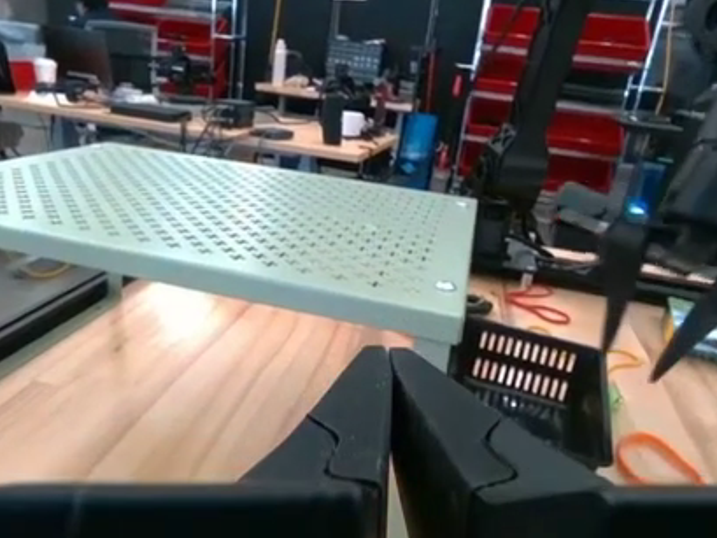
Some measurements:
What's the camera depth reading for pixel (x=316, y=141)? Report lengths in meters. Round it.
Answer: 2.05 metres
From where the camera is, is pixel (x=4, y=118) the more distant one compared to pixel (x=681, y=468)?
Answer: yep
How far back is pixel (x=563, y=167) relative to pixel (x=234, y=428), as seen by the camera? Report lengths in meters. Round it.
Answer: 3.78 metres
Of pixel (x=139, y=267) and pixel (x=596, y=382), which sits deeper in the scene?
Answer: pixel (x=596, y=382)
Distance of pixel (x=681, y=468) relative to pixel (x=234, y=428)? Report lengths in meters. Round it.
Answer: 0.32 metres
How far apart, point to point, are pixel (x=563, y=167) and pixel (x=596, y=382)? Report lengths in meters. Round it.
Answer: 4.07 metres
